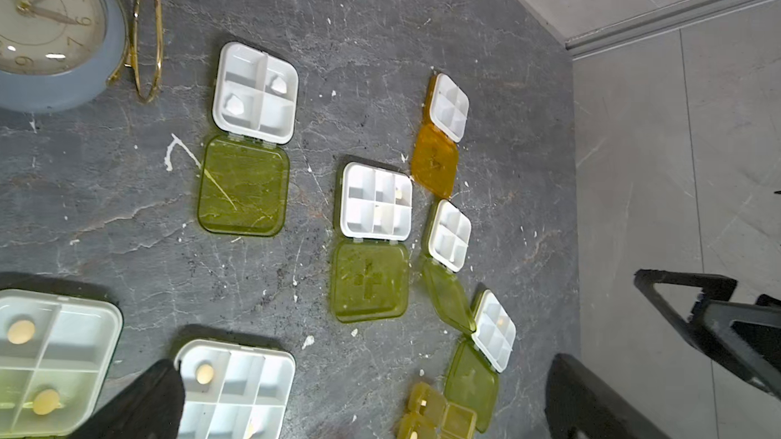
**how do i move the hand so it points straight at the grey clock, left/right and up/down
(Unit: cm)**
left 17.3 centimeters and up 7.0 centimeters

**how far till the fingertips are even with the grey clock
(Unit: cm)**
13.3 centimeters

